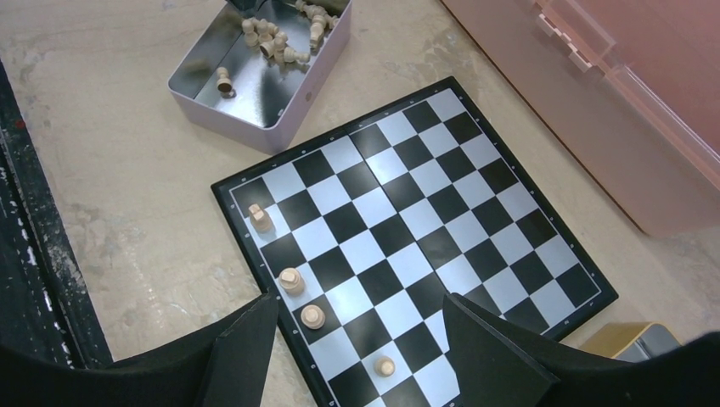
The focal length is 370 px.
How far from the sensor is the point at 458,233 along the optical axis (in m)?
0.350

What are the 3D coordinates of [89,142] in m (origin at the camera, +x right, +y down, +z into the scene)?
(-0.280, -0.066, 0.368)

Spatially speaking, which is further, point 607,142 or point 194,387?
point 607,142

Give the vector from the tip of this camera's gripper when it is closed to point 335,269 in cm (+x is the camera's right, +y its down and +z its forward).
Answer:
(-2.5, 1.9, 18.3)

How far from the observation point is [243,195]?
0.345 metres

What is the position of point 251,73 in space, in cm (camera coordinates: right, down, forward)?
(-12.8, -15.0, 40.9)

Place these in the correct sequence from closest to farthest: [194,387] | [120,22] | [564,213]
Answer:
[194,387] < [564,213] < [120,22]

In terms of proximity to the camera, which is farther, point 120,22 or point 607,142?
point 120,22

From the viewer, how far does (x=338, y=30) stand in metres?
0.390

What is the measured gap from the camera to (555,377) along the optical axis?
0.063 metres

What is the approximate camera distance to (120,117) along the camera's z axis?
0.381 meters

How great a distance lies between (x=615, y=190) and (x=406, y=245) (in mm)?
230

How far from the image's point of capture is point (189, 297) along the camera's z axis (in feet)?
1.073

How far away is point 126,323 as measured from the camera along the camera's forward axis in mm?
315

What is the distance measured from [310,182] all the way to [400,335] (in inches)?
6.39

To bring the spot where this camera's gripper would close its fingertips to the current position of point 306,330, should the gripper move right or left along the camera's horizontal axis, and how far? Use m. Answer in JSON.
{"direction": "left", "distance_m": 0.049}

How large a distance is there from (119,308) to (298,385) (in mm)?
171

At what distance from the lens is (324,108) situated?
0.404 m

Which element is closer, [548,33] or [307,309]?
[307,309]

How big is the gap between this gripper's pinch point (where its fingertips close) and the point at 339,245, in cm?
19.2

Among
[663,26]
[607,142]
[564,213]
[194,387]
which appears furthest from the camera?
[564,213]

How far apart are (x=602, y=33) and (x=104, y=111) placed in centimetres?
47.7

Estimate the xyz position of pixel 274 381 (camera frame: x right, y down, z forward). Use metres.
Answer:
(-0.078, 0.147, 0.310)

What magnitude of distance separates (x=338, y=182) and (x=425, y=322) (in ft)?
0.498

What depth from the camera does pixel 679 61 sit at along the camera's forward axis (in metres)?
0.272

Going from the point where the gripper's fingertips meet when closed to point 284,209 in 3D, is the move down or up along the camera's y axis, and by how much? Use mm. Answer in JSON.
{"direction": "up", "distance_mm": 34}

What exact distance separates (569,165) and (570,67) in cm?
11.1
